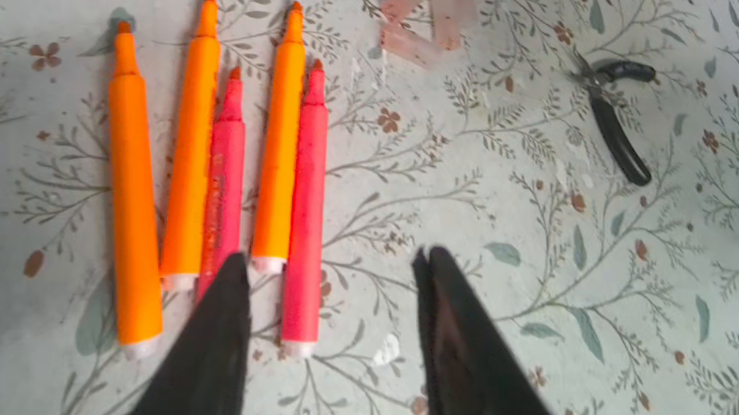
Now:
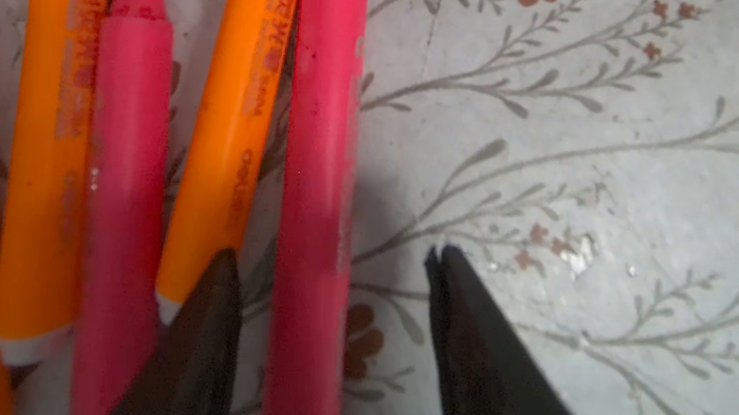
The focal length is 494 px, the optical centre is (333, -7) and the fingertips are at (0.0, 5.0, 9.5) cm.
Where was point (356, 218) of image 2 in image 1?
[323, 227]
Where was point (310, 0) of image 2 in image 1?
[305, 121]
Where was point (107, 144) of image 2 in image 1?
[224, 182]
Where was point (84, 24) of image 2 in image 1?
[211, 124]
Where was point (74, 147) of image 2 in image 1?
[205, 184]
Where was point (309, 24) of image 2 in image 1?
[305, 133]
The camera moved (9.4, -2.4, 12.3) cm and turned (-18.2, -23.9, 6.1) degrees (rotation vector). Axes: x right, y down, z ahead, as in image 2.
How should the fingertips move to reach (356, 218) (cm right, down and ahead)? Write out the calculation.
Match in image 1: (323, 227)
Lens distortion: small
Corrected for the turn = (323, 227) rotated by (18.2, 23.9, -6.1) degrees = (549, 54)
Parallax in x = 549 − 356 = 193 px
Pixels from centre = 549 − 333 = 216 px
Depth = (focal length × move right − pixels from centre × move ahead) / parallax = (494 × 9.4 − 216 × 12.3) / 193 = (4643.6 − 2656.8) / 193 = 1986.8 / 193 = 10.3 cm
Right of the camera ≈ 0.5 cm
Down from the camera ≈ 4.4 cm
From the fingertips = (right, down, depth) − fingertips = (0.5, 4.4, 10.3) − (0.0, 5.0, 9.5) = (0.5, -0.6, 0.8) cm
Is that point where the fingertips would close? maybe
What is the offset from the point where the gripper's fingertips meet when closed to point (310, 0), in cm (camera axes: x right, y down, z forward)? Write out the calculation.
Match in image 1: (305, 121)
Lens distortion: small
Corrected for the turn = (305, 121) rotated by (18.2, 23.9, -6.1) degrees = (524, -47)
Parallax in x = 524 − 310 = 214 px
Pixels from centre = 524 − 333 = 191 px
Depth = (focal length × move right − pixels from centre × move ahead) / parallax = (494 × 9.4 − 191 × 12.3) / 214 = (4643.6 − 2349.3) / 214 = 2294.3 / 214 = 10.7 cm
Right of the camera = (x − centre x) × depth / focal length = (310 − 333) × 10.7 / 494 = -0.5 cm
Down from the camera = (y − centre y) × depth / focal length = (0 − (-7)) × 10.7 / 494 = 0.2 cm
From the fingertips = (right, down, depth) − fingertips = (-0.5, 0.2, 10.7) − (0.0, 5.0, 9.5) = (-0.5, -4.8, 1.2) cm
Is that point where the fingertips would close? no
